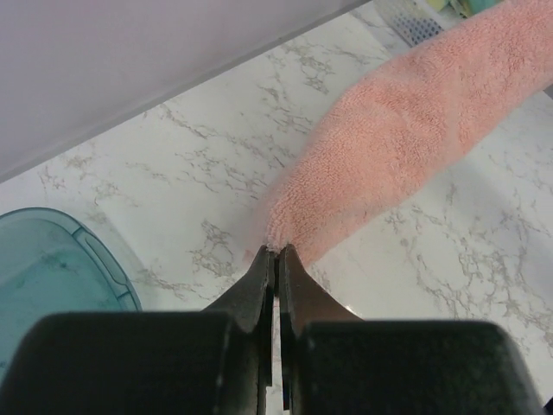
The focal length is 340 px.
the surface at [69, 250] observed depth: 47.1 centimetres
the surface at [455, 265] depth: 51.3 centimetres
the surface at [361, 179]/the surface at [51, 156] farther from lens: The surface at [51, 156]
the surface at [196, 127] range from camera: 56.2 centimetres
camera-to-surface at [248, 149] distance: 55.5 centimetres
the surface at [154, 224] depth estimate: 50.1 centimetres
